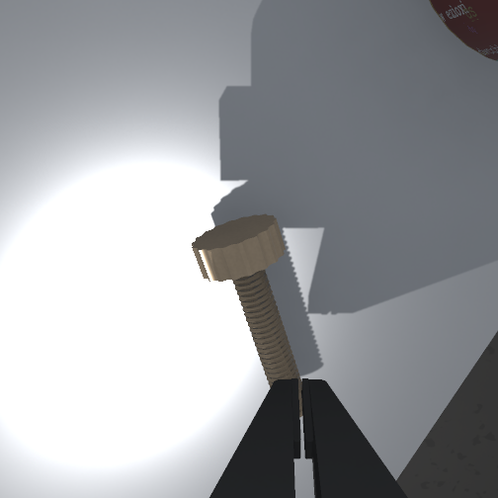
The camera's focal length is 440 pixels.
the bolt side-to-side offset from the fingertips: Left 0.014 metres.
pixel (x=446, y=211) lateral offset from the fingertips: Right 0.044 metres.
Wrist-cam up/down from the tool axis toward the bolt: Up.
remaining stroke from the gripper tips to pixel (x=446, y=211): 0.027 metres.
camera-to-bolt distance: 0.108 metres.
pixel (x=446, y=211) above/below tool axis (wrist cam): Up 0.042 metres.
